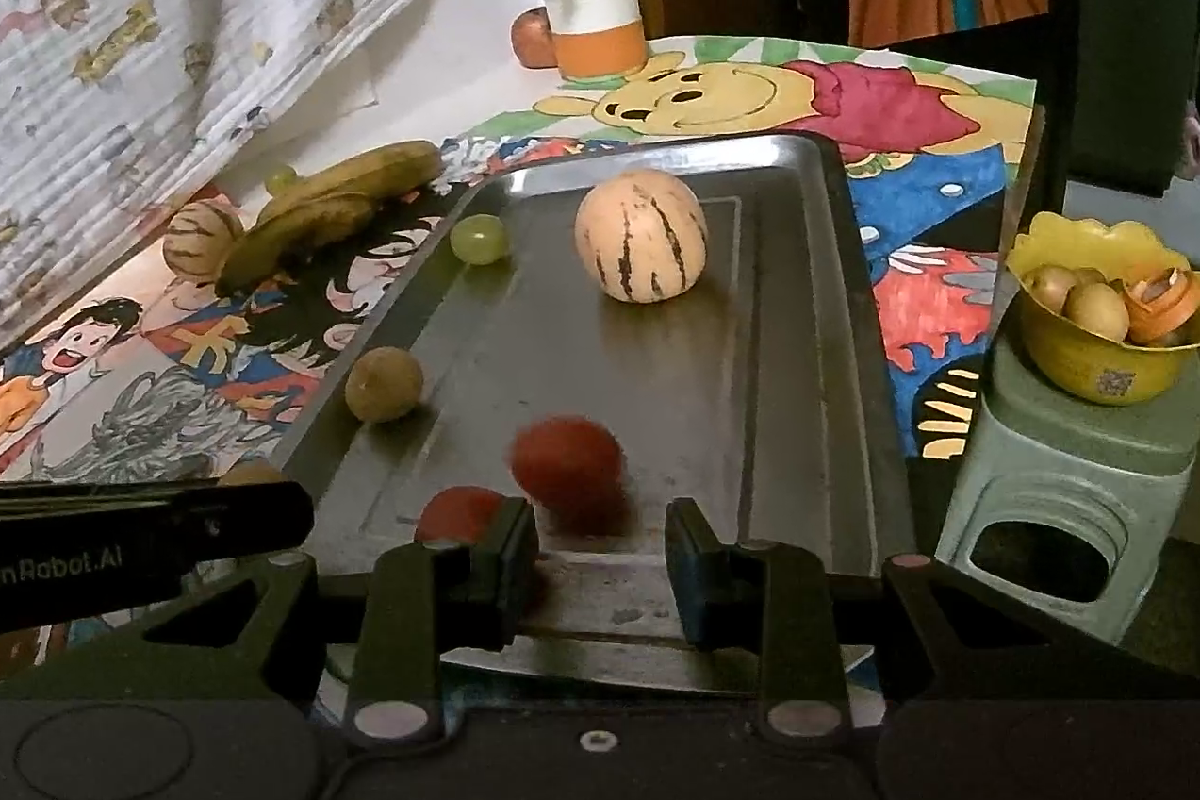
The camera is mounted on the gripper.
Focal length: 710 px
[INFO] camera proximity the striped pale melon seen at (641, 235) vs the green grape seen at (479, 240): striped pale melon
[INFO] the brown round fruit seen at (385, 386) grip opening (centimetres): 3.1
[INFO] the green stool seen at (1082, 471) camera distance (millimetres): 514
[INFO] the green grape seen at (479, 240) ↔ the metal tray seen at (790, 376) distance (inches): 6.6
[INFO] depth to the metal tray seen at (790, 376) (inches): 9.1
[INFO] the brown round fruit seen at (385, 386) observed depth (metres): 0.243
